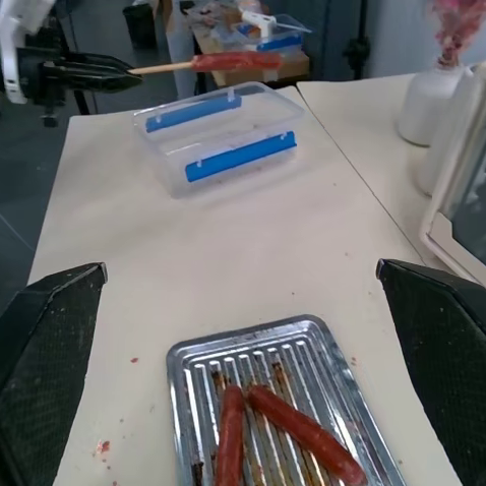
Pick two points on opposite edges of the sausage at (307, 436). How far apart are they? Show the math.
True span ≈ 1.8 cm
Endpoints: (300, 445), (318, 424)
Span in the image = sqrt((318 - 300)^2 + (445 - 424)^2) = 28 px
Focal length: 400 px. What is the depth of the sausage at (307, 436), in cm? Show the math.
Depth = focal length * true span / span in the image = 400 * 1.8 / 28 = 25.7 cm
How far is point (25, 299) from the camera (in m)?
0.073
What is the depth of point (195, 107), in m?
0.569
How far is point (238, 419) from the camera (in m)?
0.271
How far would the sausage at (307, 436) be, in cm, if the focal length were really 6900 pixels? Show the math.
Depth = focal length * true span / span in the image = 6900 * 1.8 / 28 = 443.6 cm
